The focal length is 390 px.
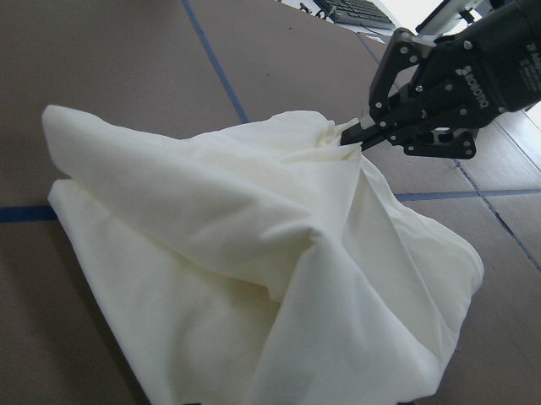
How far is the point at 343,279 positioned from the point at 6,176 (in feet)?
0.637

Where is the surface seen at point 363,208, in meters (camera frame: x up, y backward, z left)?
(-0.003, -0.318, -0.075)

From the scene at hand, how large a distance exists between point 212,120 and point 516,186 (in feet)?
2.027

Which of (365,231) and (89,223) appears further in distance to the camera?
(365,231)

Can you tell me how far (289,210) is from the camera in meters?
0.191

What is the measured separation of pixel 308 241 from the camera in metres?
0.186

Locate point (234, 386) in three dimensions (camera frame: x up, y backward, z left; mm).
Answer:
(-96, -206, 19)

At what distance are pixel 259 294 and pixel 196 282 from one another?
3.7 centimetres

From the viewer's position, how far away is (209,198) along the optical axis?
198 millimetres

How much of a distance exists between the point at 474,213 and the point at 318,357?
1.428 ft

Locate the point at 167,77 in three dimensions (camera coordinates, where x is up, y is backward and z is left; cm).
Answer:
(11.7, -36.1, 9.5)

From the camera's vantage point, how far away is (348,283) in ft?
0.640

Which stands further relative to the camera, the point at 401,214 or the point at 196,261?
the point at 401,214

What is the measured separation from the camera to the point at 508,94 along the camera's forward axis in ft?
0.887

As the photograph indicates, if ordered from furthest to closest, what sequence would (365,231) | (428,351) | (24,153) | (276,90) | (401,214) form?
(276,90) > (401,214) > (365,231) > (428,351) > (24,153)

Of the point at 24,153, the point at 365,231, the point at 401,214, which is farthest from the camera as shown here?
the point at 401,214

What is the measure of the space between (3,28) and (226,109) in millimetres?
184

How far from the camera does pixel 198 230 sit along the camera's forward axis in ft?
0.667

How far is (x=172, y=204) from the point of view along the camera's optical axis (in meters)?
0.204

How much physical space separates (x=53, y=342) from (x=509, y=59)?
0.313 metres

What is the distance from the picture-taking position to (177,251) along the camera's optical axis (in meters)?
0.214

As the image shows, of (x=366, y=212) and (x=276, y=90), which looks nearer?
(x=366, y=212)

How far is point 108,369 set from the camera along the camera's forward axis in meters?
0.189
